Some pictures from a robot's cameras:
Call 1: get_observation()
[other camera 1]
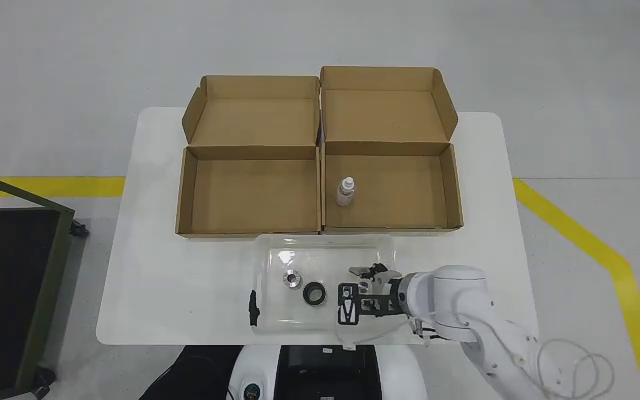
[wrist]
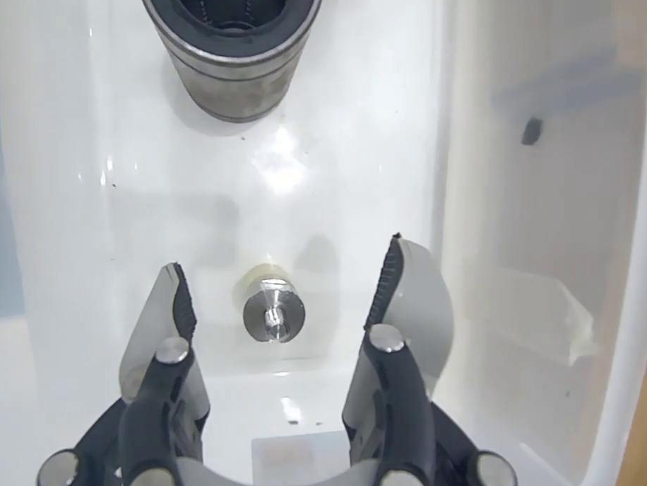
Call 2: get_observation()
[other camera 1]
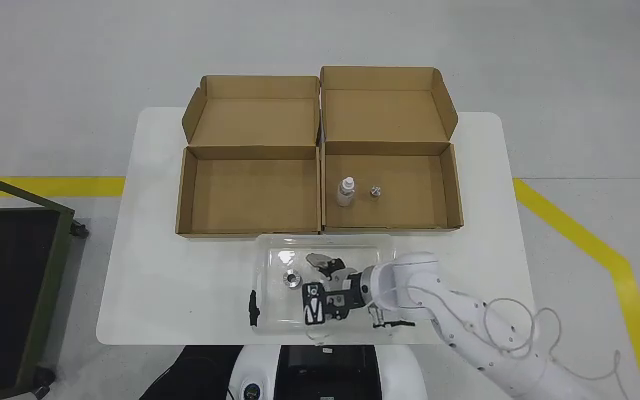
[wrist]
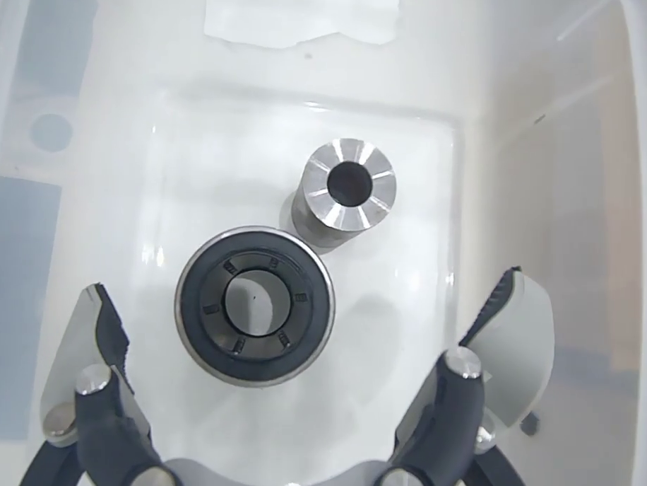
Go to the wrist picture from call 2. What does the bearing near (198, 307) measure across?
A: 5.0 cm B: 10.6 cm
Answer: A
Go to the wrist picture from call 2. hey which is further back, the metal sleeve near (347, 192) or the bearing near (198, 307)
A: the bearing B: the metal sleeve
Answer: B
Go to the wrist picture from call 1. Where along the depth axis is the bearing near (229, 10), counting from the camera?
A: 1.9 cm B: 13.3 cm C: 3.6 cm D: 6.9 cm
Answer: B
